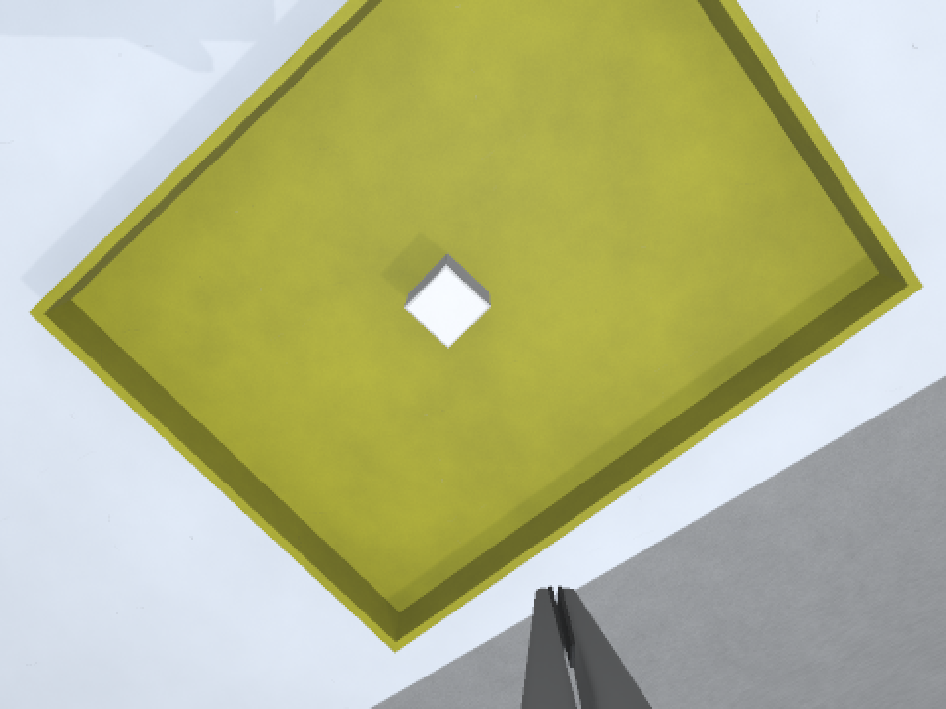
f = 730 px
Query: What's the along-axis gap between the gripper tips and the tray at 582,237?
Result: 8.7 inches
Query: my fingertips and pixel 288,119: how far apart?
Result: 10.0 inches
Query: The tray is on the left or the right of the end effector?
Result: Right
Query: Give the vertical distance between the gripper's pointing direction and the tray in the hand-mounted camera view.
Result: Up 1.1 inches
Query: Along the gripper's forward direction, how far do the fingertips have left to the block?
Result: 7.8 inches
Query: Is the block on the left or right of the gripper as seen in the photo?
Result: Left
